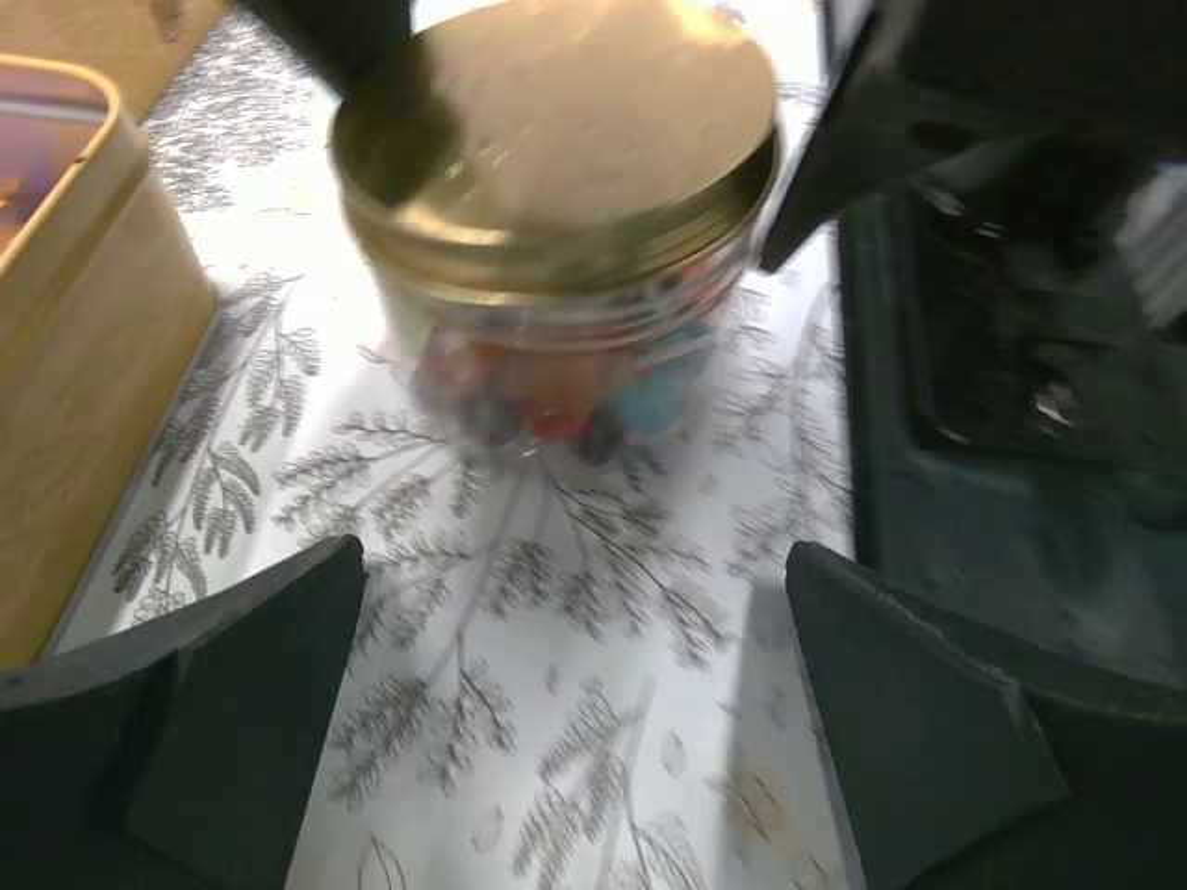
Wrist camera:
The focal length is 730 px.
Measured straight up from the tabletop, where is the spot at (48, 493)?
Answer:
It's 21 millimeters up.
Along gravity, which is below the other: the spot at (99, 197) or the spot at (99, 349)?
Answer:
It's the spot at (99, 349).
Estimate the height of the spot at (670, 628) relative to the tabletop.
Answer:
Its height is 0 millimeters.
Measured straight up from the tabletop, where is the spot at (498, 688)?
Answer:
It's 0 millimeters up.
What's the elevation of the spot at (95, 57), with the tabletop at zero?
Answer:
Its height is 23 millimeters.
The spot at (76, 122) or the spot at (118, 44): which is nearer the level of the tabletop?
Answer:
It's the spot at (118, 44).
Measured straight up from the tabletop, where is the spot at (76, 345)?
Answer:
Its height is 35 millimeters.
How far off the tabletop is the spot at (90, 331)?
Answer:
It's 34 millimeters up.
